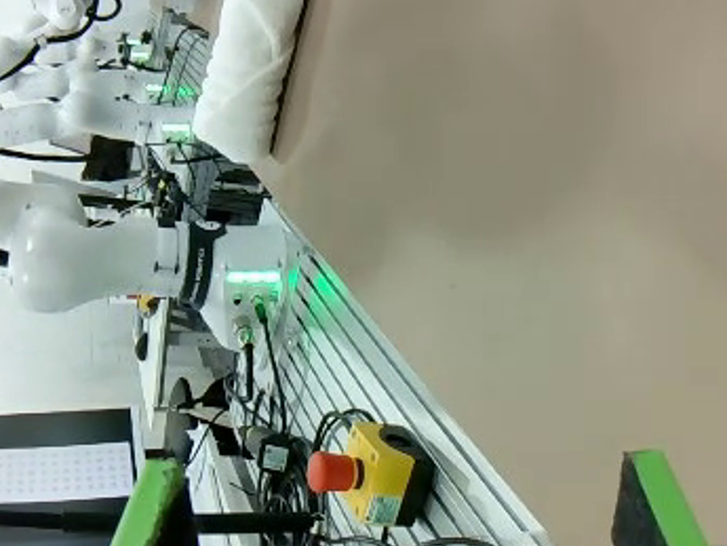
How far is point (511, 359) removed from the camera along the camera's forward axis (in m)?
0.339

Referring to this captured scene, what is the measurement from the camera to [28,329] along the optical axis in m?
4.627

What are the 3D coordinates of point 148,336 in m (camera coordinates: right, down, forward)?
(-0.729, 0.212, 2.515)

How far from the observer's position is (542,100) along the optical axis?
1.101 ft

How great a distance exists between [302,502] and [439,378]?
625mm

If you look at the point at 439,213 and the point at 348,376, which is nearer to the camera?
the point at 439,213

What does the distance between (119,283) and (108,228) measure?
7.7 cm

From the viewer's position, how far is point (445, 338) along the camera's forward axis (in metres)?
0.398

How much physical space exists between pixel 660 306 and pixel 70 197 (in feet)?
3.002

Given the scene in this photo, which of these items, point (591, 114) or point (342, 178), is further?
point (342, 178)

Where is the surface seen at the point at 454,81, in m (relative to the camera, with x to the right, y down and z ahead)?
(0.050, -0.107, 0.415)

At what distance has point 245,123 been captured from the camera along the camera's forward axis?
0.708m

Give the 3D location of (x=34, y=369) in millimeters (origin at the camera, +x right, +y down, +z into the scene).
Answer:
(-1976, 572, 4274)

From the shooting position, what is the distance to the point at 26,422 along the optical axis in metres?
1.362

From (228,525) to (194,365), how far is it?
6.373 ft

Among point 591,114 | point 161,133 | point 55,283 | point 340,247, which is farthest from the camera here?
point 161,133

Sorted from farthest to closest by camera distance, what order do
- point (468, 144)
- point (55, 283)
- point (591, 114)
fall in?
point (55, 283), point (468, 144), point (591, 114)

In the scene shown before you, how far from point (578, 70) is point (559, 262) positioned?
84mm

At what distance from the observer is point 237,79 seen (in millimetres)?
691

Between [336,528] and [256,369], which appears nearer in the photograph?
[336,528]

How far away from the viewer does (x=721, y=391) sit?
0.227 metres

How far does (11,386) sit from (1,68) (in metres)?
2.640

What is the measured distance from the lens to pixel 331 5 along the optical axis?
628 mm
